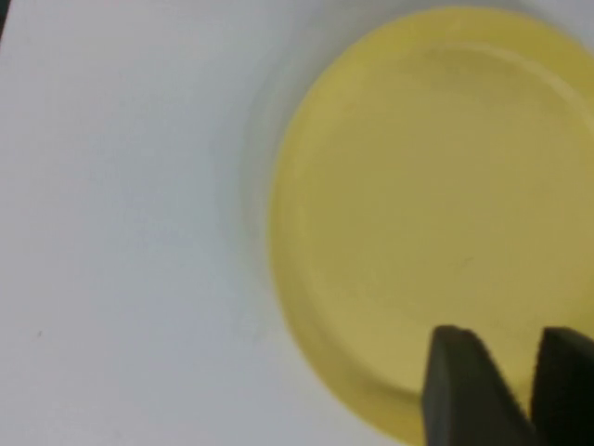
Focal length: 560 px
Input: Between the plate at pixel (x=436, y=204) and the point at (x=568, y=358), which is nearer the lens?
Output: The point at (x=568, y=358) sits closer.
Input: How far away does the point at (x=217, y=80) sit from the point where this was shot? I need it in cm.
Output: It's roughly 26.3 cm from the lens.
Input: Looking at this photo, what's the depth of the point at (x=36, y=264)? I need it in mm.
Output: 245 mm.
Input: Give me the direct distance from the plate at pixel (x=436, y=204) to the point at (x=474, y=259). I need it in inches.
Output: It's about 1.2 in.
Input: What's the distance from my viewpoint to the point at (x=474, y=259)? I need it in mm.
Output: About 263 mm from the camera.
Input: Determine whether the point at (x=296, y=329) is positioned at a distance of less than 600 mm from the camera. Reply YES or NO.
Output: YES
